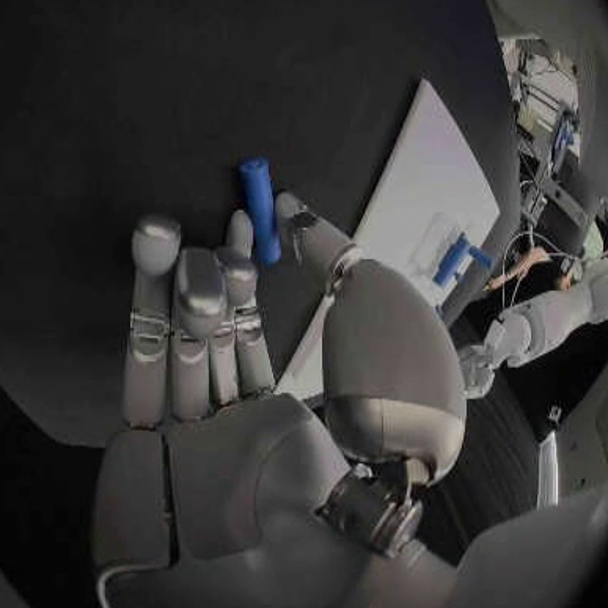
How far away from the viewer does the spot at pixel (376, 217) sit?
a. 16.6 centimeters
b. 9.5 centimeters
a

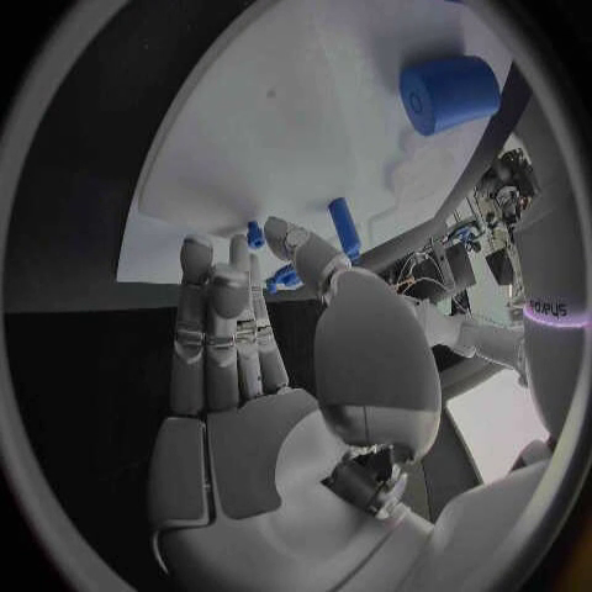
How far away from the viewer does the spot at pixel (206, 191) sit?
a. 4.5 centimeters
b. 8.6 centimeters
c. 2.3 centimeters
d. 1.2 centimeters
b

